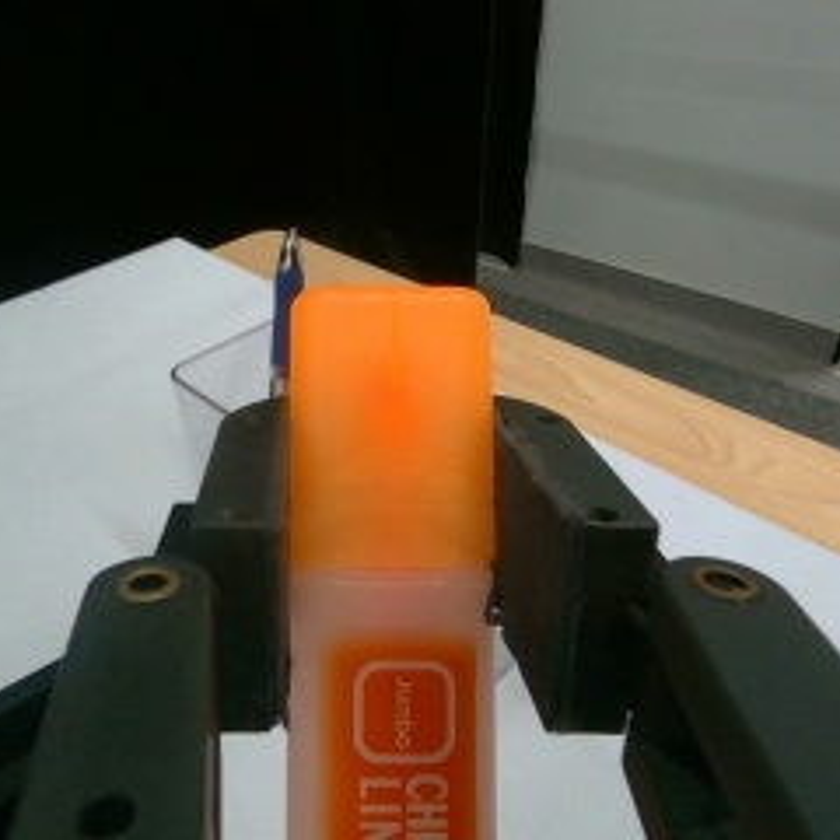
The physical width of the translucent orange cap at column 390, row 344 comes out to 2.5 centimetres.
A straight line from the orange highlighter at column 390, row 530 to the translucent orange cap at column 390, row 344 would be 2.3 centimetres long.
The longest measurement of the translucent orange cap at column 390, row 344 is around 3.5 centimetres.
